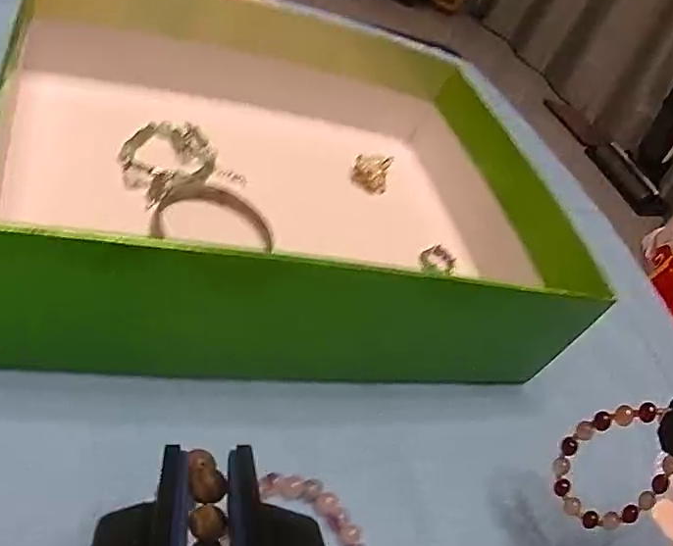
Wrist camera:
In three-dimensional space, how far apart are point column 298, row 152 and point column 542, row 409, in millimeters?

203 millimeters

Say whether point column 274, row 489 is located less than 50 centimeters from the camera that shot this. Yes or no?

yes

